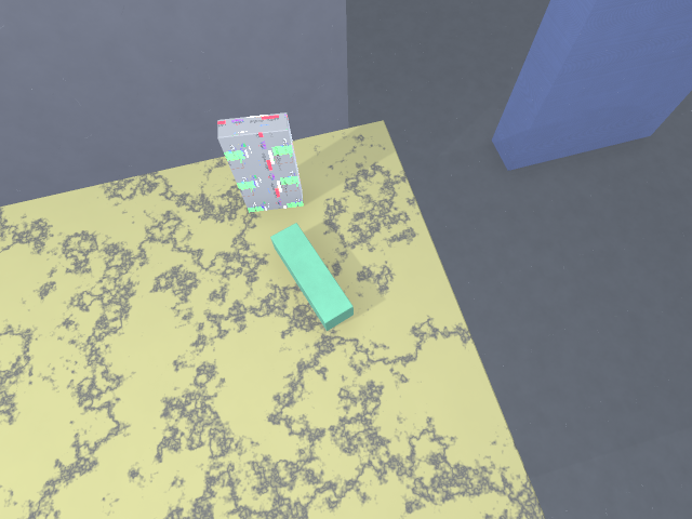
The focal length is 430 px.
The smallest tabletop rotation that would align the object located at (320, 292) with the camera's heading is 30°.
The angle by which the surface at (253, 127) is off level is 0°.
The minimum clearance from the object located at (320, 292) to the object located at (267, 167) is 0.047 m.
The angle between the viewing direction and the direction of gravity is 25°.
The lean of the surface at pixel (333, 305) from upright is 90°.
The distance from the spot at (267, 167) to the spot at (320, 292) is 0.171 m.
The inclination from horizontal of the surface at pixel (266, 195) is 90°.
